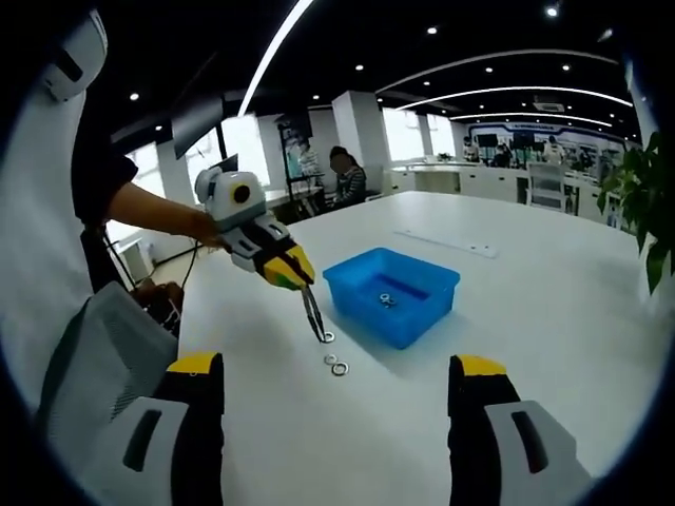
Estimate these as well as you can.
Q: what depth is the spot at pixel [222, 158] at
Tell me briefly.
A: About 0.912 metres from the camera.
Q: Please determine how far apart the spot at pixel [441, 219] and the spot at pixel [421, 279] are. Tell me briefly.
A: About 0.409 metres, straight-line.
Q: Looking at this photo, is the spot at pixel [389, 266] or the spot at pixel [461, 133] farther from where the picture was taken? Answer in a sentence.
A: That would be the spot at pixel [461, 133].
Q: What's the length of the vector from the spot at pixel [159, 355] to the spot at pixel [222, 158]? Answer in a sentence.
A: I'd say 0.971 metres.
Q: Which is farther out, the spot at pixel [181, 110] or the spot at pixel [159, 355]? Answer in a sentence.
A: My answer is the spot at pixel [181, 110].
